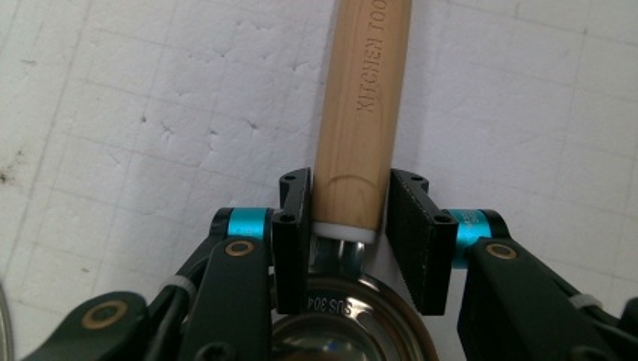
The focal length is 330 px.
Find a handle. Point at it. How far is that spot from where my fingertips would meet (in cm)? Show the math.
Where the fingertips would meet: pixel (347, 202), depth ≈ 11.4 cm
Handle: pixel (364, 97), depth ≈ 8.3 cm
Ahead = object depth - fingertip depth = 8.3 - 11.4 = -3.1 cm
Right of the fingertips ≈ 0.2 cm
Down from the fingertips ≈ -2.9 cm
Straight-line distance = sqrt(ahead^2 + right^2 + down^2) = sqrt((-3.1)^2 + 0.2^2 + (-2.9)^2) = 4.2 cm
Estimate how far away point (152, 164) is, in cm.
11.2
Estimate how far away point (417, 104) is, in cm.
11.2
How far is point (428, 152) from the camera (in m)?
0.111
